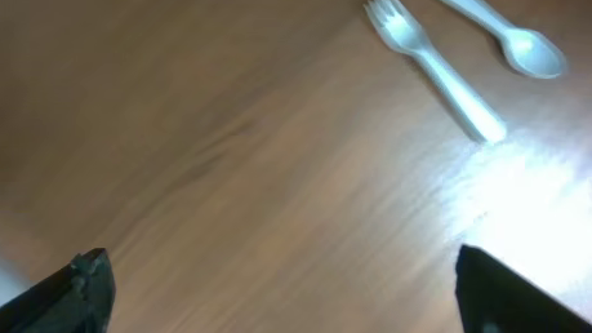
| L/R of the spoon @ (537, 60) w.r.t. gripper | right |
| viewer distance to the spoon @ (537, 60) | 0.355 m |
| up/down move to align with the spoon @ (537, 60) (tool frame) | down 0.031 m |
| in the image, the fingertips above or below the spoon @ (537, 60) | below |
